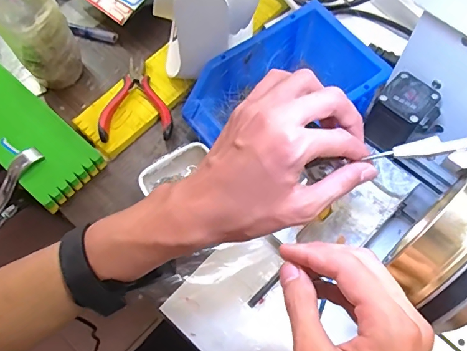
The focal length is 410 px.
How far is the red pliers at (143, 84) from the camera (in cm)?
46.8
